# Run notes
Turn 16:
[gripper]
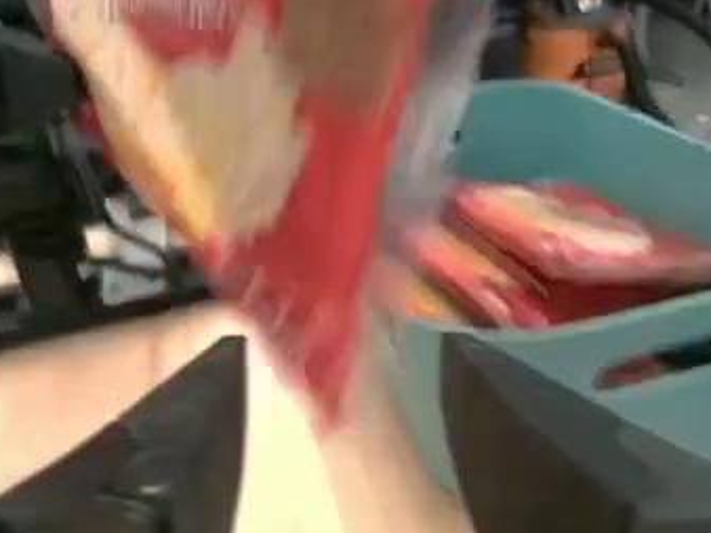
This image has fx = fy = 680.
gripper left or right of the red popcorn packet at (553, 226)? left
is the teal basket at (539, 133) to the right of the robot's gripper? yes
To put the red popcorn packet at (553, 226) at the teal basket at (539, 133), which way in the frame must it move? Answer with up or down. up
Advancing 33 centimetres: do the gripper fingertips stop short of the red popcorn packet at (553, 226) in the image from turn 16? no
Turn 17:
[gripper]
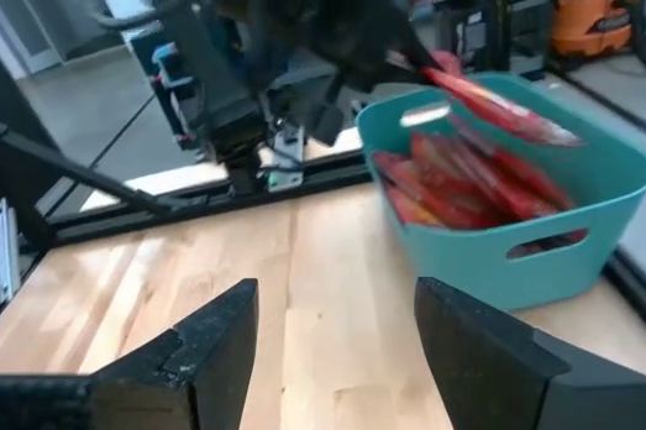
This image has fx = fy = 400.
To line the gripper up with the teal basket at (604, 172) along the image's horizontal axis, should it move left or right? right
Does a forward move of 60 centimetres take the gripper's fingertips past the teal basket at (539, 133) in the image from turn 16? yes
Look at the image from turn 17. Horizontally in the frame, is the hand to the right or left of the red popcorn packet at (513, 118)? left
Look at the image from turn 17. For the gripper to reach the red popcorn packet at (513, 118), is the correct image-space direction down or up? up
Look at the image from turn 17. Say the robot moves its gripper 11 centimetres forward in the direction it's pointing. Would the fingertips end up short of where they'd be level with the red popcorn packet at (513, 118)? yes
